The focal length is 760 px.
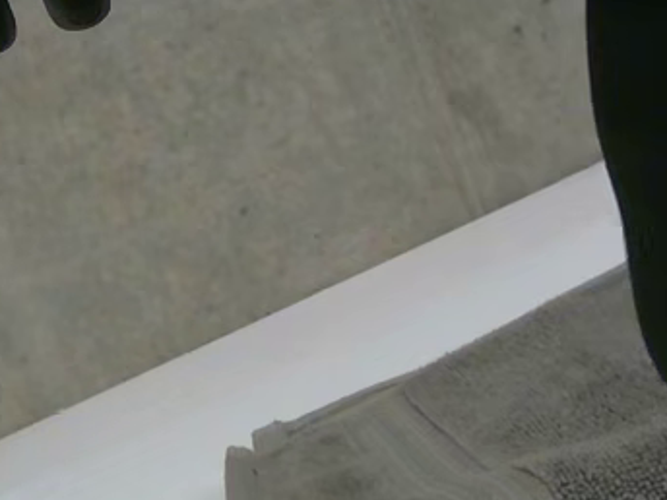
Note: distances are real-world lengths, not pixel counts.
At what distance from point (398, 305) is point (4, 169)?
361 mm

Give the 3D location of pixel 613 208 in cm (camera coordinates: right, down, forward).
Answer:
(22.8, -3.4, 62.6)

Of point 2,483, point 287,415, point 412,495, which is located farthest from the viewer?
point 2,483

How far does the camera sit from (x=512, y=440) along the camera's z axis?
12.81 inches

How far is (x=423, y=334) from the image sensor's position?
1.723ft

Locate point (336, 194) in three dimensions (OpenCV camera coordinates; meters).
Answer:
(0.002, -0.052, 0.720)

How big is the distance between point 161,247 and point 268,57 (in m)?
0.20

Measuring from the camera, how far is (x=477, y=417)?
35.3 cm

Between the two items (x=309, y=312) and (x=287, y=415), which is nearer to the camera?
(x=287, y=415)

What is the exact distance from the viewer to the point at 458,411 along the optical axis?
0.36 metres

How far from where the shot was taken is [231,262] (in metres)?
0.71

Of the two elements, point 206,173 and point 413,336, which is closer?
point 413,336

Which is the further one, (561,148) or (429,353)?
(561,148)

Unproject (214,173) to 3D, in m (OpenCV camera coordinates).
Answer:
(-0.109, -0.070, 0.694)

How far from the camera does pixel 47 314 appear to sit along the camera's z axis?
2.237 ft

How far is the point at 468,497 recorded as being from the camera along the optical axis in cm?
28.2

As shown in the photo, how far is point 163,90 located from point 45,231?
0.539ft

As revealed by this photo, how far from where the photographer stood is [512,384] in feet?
1.21

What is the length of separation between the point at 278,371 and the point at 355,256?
7.95 inches

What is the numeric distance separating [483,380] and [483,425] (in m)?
0.04

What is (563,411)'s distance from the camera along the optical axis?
332mm

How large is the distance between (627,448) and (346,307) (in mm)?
384

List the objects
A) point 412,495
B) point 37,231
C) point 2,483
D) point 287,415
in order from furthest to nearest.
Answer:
point 37,231, point 2,483, point 287,415, point 412,495
